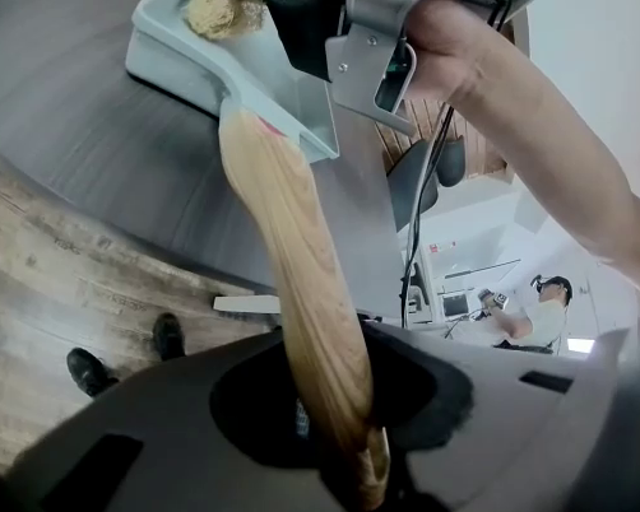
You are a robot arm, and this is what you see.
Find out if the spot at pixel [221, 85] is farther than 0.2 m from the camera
No
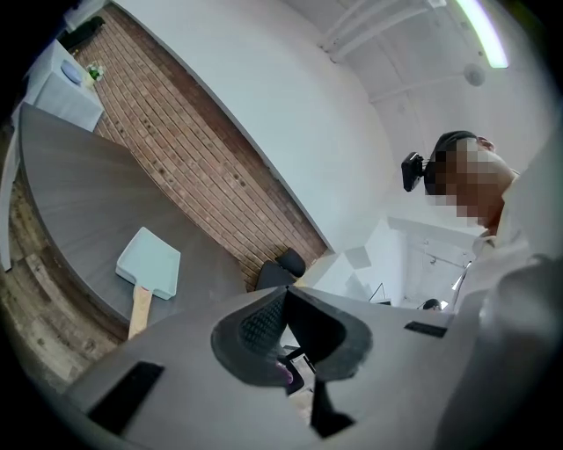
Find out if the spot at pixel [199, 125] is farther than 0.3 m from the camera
Yes
